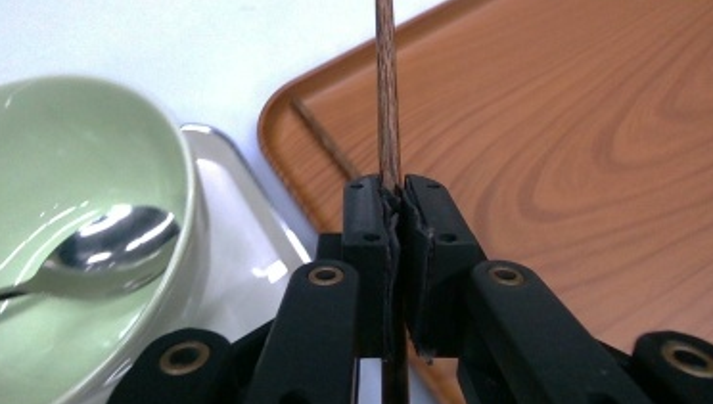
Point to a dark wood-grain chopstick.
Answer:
(384, 83)

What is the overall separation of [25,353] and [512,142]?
221mm

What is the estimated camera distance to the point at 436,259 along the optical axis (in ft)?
0.255

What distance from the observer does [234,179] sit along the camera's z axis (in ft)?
0.636

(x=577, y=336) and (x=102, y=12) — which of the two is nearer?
(x=577, y=336)

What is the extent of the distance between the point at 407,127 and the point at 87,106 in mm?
135

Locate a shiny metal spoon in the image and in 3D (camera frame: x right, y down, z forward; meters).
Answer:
(110,246), at (-0.095, 0.017, 0.158)

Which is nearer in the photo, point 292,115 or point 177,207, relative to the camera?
point 177,207

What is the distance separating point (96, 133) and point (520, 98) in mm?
192

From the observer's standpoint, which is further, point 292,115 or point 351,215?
point 292,115

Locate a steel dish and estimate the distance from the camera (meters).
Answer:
(236, 226), 0.184 meters

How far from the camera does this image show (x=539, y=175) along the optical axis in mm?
187

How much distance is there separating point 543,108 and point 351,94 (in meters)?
0.096

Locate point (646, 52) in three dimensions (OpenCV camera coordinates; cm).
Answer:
(15.6, -8.0, 22.2)

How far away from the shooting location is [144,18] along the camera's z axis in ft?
0.842

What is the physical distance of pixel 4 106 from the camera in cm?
14.7

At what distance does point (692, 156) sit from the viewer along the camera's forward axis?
19.0cm

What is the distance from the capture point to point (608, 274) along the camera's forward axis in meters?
0.165

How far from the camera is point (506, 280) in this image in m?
0.072

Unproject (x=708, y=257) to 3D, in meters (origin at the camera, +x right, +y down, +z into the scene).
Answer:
(0.141, 0.022, 0.168)
